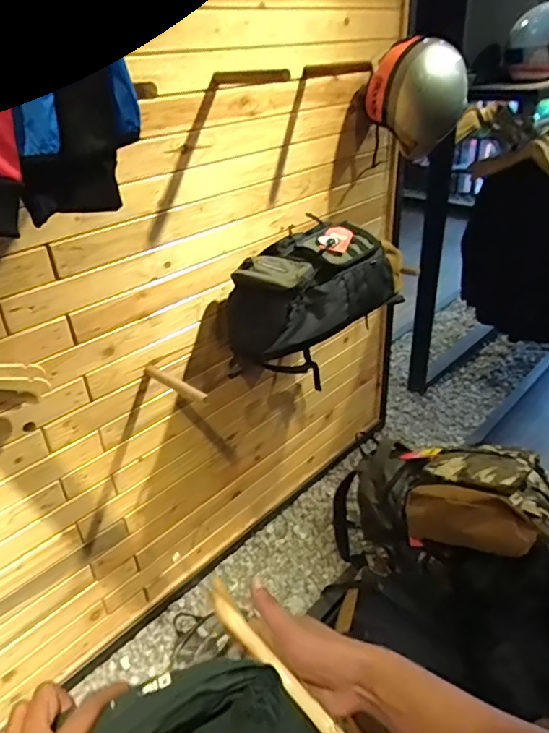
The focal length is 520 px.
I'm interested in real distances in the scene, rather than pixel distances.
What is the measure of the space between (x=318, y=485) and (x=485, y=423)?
83.8cm

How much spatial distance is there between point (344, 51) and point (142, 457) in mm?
1187

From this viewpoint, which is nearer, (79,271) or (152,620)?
(79,271)

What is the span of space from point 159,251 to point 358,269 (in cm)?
47.3

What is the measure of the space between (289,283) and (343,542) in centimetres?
100.3

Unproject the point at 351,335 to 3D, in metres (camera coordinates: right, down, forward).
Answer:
(0.269, -0.107, 1.819)

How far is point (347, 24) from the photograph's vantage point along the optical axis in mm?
1370

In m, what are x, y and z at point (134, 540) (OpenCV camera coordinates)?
(-0.371, 0.461, 1.379)

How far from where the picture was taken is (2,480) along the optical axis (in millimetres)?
1056

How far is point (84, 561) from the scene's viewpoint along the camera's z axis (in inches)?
50.38

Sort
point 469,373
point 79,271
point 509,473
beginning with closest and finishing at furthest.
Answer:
1. point 79,271
2. point 509,473
3. point 469,373

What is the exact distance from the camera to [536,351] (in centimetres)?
264.8

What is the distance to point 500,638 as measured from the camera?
1.31 m

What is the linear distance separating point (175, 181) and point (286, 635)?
0.96 meters

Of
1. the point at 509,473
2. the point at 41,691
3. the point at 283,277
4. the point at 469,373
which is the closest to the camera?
the point at 41,691

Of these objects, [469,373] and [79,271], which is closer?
[79,271]

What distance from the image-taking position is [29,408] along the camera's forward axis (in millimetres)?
1045

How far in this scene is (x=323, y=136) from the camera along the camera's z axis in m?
1.45

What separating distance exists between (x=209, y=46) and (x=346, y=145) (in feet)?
1.87

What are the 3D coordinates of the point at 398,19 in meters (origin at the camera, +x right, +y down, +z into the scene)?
(0.364, -1.019, 1.526)

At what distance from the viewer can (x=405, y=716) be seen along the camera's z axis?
0.43 metres

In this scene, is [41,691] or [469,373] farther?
[469,373]

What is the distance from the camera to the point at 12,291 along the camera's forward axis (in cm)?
94.4
